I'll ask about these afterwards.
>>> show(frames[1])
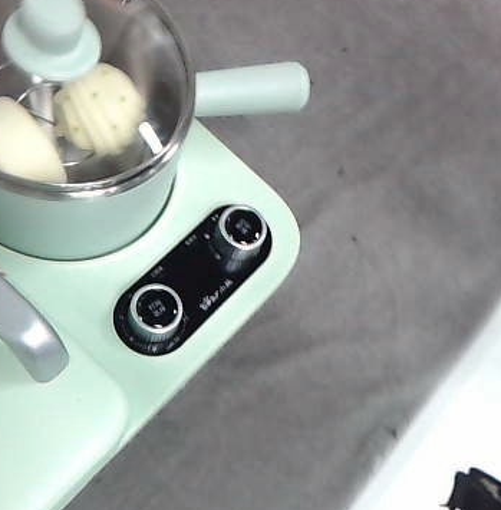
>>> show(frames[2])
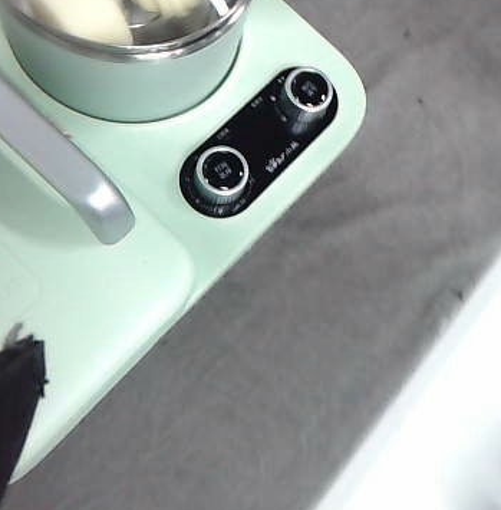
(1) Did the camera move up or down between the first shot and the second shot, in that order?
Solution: down
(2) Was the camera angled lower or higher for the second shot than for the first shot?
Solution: lower
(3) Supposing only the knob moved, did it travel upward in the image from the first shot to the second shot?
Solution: yes
